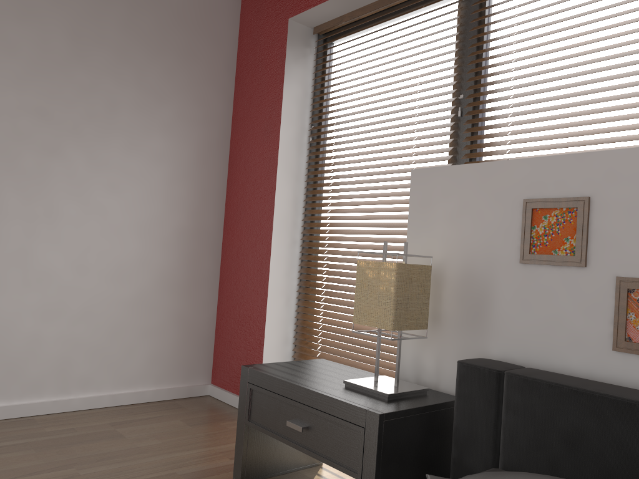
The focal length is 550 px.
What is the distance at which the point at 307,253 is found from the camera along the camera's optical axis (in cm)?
293

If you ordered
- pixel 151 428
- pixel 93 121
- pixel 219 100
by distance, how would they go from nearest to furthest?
pixel 151 428 < pixel 93 121 < pixel 219 100

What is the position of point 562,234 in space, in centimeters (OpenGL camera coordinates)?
(71, 2, -163)

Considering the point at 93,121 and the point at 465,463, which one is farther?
the point at 93,121

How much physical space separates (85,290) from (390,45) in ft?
6.35

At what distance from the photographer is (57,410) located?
2.68 metres

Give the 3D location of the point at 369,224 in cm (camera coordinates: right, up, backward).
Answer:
(24, 7, -263)

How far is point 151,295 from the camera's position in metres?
3.00

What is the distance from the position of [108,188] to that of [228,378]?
1223 millimetres

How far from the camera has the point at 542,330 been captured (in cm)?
165

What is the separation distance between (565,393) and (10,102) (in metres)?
2.55

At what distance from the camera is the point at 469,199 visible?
6.17 feet

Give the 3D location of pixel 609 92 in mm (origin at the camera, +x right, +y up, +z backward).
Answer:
(990, 502, -1889)

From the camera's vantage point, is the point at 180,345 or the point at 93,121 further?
the point at 180,345

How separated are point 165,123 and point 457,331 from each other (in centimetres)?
199

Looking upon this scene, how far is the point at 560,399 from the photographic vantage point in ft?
4.62

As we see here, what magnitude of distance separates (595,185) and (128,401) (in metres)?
2.45

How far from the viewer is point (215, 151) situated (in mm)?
3239

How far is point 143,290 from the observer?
2.97m

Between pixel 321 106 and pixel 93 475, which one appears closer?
pixel 93 475

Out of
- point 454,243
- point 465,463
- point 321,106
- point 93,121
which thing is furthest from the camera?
point 321,106

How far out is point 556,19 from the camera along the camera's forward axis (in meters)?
2.05

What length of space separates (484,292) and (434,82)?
1.10 m
